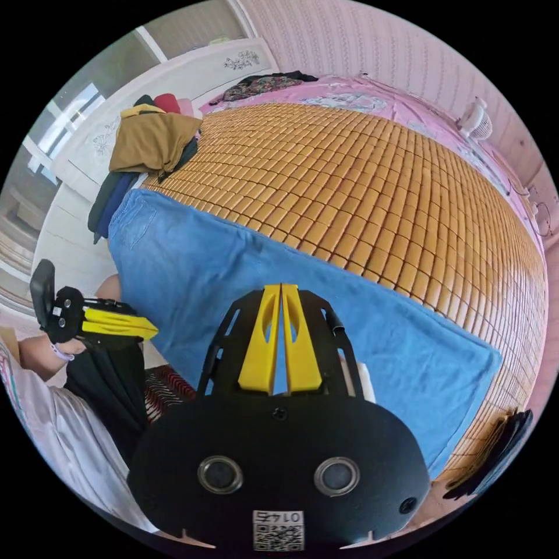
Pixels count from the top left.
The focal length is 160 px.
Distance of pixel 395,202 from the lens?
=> 24.0 cm
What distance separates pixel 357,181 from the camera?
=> 26.9 cm
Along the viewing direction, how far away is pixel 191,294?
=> 25.9 cm
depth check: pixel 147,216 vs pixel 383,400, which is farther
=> pixel 147,216
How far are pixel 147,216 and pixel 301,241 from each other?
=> 44.3 cm
